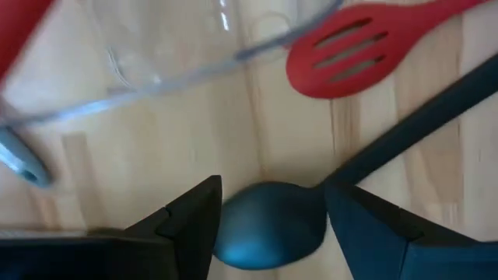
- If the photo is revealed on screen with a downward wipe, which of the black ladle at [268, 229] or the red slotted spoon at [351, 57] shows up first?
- The red slotted spoon
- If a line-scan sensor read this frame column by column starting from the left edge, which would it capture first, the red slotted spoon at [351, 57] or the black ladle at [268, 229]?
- The black ladle
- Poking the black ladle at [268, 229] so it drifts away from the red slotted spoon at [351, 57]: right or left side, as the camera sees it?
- Right
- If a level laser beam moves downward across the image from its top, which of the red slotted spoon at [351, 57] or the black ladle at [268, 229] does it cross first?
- The red slotted spoon
